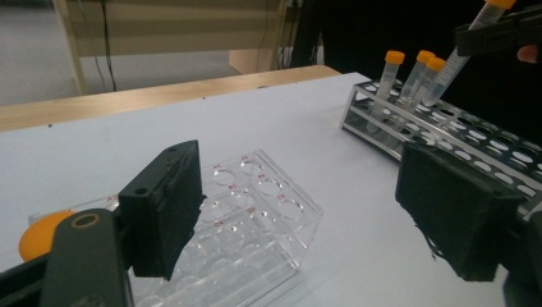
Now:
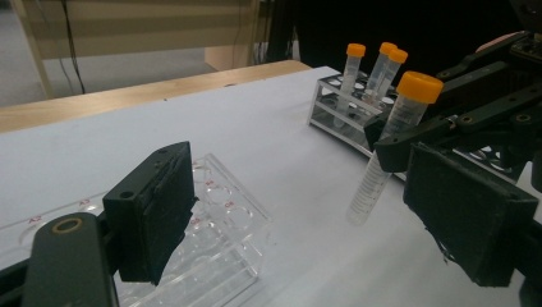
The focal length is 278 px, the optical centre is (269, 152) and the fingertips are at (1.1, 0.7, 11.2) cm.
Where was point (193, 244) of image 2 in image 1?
[240, 234]
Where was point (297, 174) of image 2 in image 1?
[332, 175]
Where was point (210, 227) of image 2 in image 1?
[263, 216]
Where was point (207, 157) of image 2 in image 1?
[257, 152]
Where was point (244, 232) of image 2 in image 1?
[296, 223]
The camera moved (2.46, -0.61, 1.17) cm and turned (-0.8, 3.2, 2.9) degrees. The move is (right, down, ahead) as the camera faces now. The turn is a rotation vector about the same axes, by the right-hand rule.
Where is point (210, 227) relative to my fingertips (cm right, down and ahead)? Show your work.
Same point in image 1: (263, 216)
Lens distortion: small
Corrected for the turn = (263, 216) rotated by (0.8, -3.2, -2.9) degrees = (251, 213)
Parallax in x = 251 - 210 = 41 px
Pixels from centre = 251 - 269 = -18 px
Depth = (focal length × move right - pixels from centre × move ahead) / parallax = (278 × 2.46 - (-18) × 1.17) / 41 = (683.88 - (-21.06)) / 41 = 704.94 / 41 = 17.2 cm
Right of the camera = (x - centre x) × depth / focal length = (210 - 269) × 17.2 / 278 = -3.7 cm
Down from the camera = (y - centre y) × depth / focal length = (227 - 152) × 17.2 / 278 = 4.6 cm
From the fingertips = (right, down, depth) - fingertips = (-3.7, 4.6, 17.2) - (1.1, 0.7, 11.2) = (-4.8, 3.9, 6.0) cm
Between the fingers? no
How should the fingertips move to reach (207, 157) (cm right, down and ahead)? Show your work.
Same point in image 1: (257, 152)
Lens distortion: small
Corrected for the turn = (257, 152) rotated by (0.8, -3.2, -2.9) degrees = (241, 149)
Parallax in x = 241 - 207 = 34 px
Pixels from centre = 241 - 269 = -28 px
Depth = (focal length × move right - pixels from centre × move ahead) / parallax = (278 × 2.46 - (-28) × 1.17) / 34 = (683.88 - (-32.76)) / 34 = 716.64 / 34 = 21.1 cm
Right of the camera = (x - centre x) × depth / focal length = (207 - 269) × 21.1 / 278 = -4.7 cm
Down from the camera = (y - centre y) × depth / focal length = (157 - 152) × 21.1 / 278 = 0.4 cm
From the fingertips = (right, down, depth) - fingertips = (-4.7, 0.4, 21.1) - (1.1, 0.7, 11.2) = (-5.8, -0.3, 9.9) cm
Between the fingers? no
